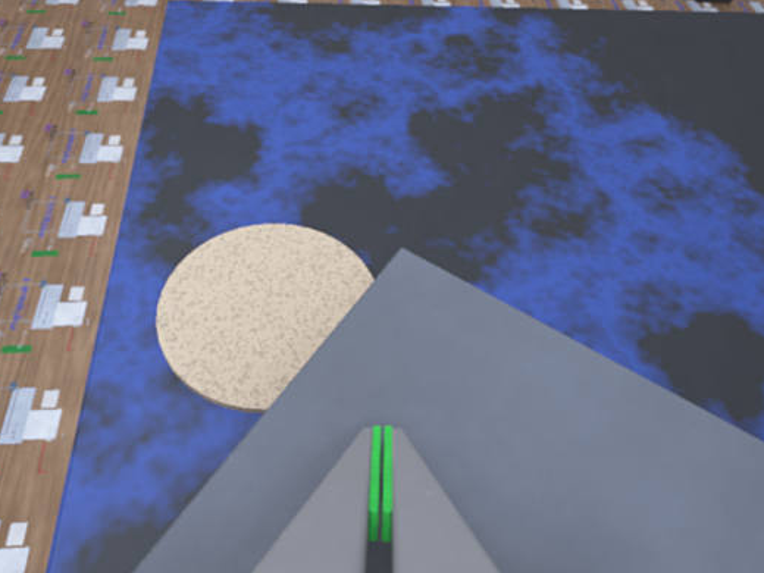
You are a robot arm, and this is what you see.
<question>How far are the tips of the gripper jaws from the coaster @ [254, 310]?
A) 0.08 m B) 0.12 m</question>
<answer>B</answer>
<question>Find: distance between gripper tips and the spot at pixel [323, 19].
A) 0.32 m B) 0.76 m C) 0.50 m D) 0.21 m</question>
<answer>A</answer>
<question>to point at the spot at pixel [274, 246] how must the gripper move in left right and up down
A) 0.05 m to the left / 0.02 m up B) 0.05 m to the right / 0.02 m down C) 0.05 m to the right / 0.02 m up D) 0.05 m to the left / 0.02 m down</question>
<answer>A</answer>
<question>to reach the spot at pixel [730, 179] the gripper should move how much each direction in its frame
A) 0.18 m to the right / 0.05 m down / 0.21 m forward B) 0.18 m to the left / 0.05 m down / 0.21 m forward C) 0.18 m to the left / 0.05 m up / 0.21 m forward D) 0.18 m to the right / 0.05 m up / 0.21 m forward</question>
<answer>D</answer>
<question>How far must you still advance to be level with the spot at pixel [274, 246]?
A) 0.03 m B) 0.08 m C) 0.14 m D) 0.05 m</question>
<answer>C</answer>
